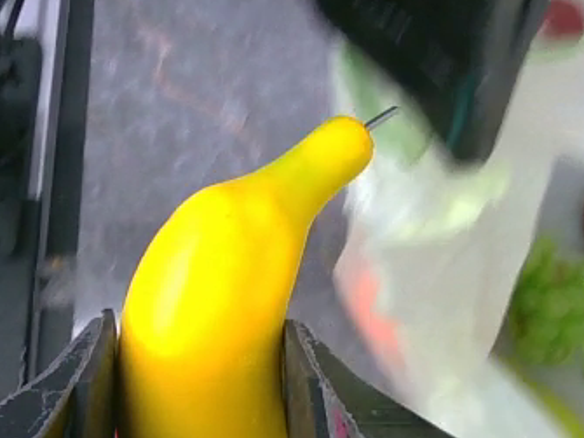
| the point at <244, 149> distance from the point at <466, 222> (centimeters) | 29.9 |
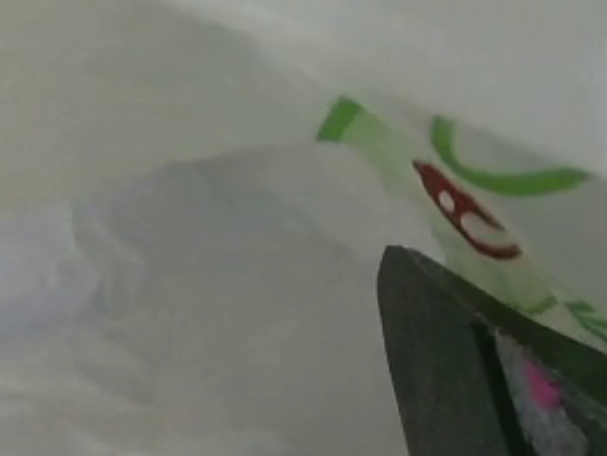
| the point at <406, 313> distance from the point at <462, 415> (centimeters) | 2.6 |
